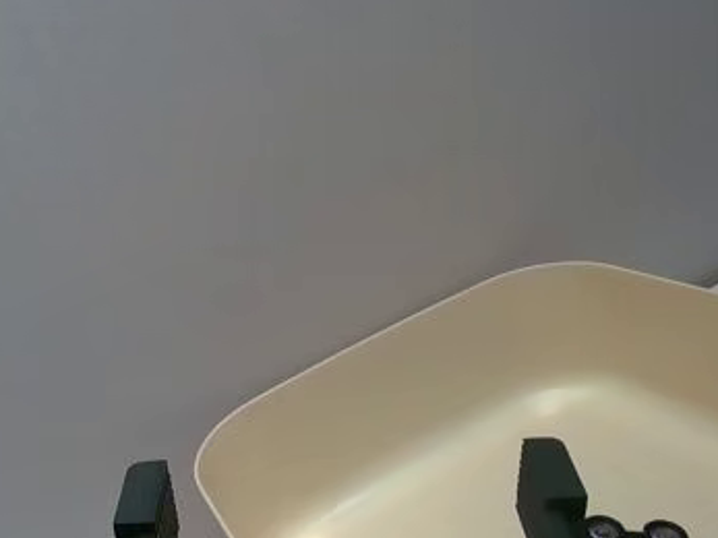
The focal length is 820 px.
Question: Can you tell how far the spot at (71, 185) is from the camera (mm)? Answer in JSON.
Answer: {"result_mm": 328}

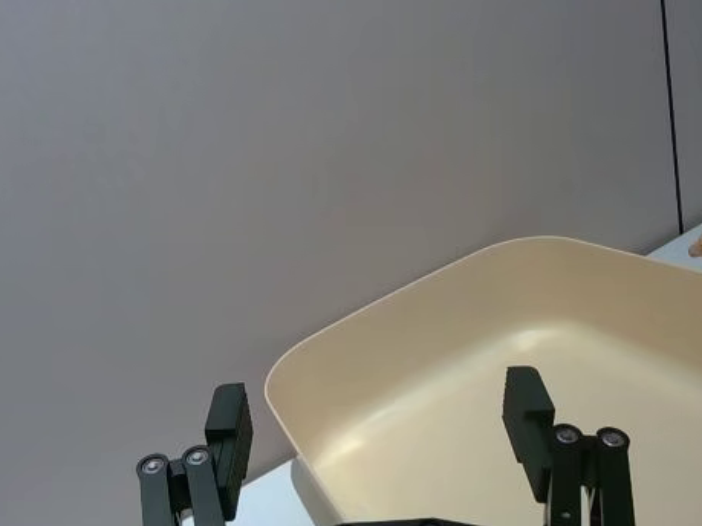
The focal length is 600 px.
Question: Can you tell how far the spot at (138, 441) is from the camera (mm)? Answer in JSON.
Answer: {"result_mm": 359}

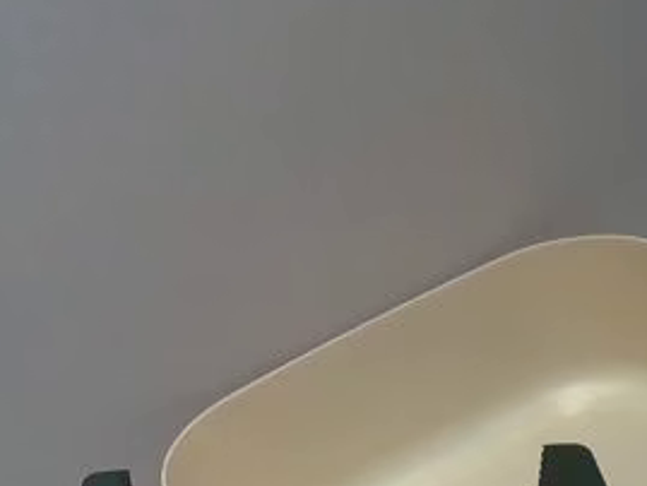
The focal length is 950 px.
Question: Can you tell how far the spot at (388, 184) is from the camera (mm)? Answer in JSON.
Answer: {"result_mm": 415}

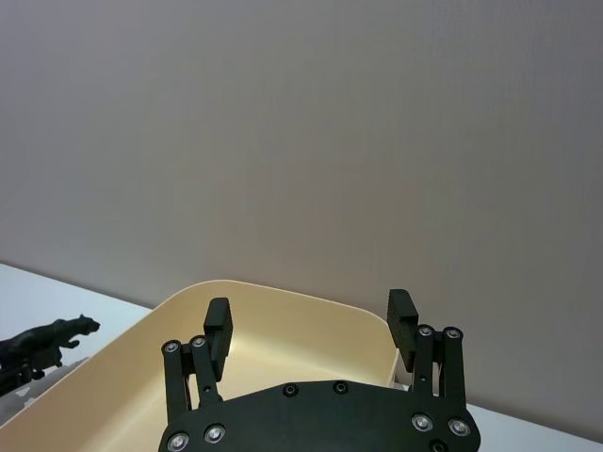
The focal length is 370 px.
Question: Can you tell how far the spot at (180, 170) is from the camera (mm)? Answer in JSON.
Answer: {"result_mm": 390}

